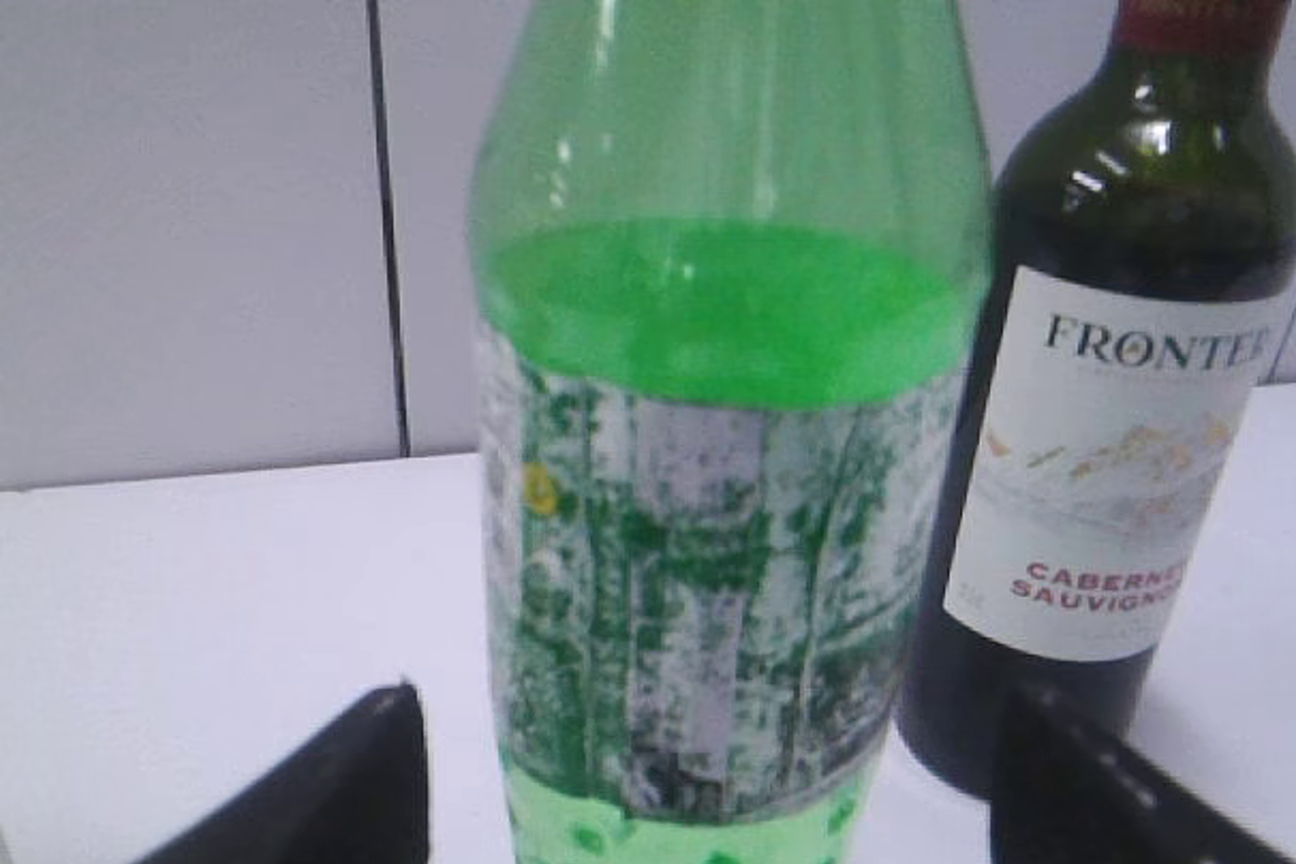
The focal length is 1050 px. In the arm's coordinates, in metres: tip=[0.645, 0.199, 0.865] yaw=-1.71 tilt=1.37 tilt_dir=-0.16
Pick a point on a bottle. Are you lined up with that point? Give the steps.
Bottle: at (1147, 208)
Where the gripper would land if lowered vertically: below the picture
Error right in the picture: about 0.079 m
Error up in the picture: about 0.112 m
Picture right, in the arm's axes = (cos(yaw), sin(yaw)) = (cos(-1.71), sin(-1.71)) = (-0.139, -0.990)
Picture up, in the arm's axes = (-sin(yaw), cos(yaw)) = (0.990, -0.139)
Move = error right * picture right + error up * picture up = 0.079 * (-0.139, -0.990) + 0.112 * (0.990, -0.139) = (0.100, -0.094) m
Goal = tip + move = (0.645, 0.199) + (0.100, -0.094) = (0.745, 0.105) m
Length of the move = sqrt(0.100^2 + (-0.094)^2) = 0.137 m
Lined up (within 0.02 m)? 0.137 >= 0.02, so no
